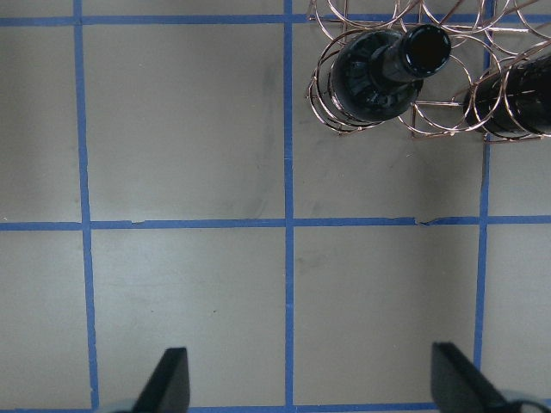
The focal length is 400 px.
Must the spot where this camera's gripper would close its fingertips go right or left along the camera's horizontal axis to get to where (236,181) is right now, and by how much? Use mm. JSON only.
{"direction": "left", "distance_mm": 64}

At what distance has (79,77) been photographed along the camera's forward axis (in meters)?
0.461

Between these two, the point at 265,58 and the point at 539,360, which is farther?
the point at 539,360

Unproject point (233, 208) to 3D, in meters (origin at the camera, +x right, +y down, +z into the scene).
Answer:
(-0.056, 0.006, 0.478)

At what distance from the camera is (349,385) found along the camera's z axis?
50.1cm

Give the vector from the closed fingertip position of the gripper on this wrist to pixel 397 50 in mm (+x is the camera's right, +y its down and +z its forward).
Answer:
(56, -148, 69)

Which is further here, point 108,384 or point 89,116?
point 108,384

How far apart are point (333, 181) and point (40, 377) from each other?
43.9cm

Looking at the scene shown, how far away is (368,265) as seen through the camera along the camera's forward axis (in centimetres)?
48.7

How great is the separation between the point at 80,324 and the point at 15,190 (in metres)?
0.179

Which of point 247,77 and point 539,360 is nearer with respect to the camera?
point 247,77

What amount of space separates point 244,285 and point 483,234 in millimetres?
299

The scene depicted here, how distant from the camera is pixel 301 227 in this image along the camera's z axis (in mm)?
482

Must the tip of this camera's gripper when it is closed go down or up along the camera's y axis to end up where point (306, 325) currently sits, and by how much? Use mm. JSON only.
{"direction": "down", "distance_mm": 91}

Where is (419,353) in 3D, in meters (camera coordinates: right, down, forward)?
(0.174, 0.187, 0.498)

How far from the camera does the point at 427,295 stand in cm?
49.2

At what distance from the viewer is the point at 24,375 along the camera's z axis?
1.617ft

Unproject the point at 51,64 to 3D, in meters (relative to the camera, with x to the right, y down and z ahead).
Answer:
(-0.266, -0.162, 0.459)

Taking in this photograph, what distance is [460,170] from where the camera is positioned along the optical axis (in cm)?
47.8

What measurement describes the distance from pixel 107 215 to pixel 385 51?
0.367 metres

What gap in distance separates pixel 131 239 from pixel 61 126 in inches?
6.13

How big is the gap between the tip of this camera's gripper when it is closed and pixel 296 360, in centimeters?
36.3

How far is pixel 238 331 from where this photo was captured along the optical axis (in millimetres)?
492

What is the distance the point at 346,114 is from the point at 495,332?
351 mm

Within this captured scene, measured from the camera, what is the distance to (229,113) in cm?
46.8
